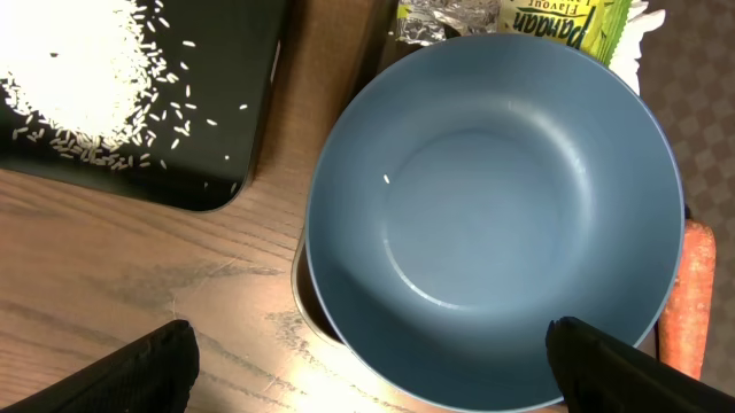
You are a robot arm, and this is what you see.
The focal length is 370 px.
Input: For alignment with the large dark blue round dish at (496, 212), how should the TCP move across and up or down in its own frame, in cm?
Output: 8cm right and 4cm down.
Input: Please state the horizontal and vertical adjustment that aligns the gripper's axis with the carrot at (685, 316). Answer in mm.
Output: 197mm right and 90mm down.
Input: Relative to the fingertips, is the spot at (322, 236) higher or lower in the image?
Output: Higher.
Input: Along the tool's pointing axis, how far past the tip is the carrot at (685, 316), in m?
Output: ~0.11m.
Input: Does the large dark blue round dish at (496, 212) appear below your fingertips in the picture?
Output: No.
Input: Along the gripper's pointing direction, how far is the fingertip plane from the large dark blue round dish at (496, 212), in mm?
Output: ~145mm.
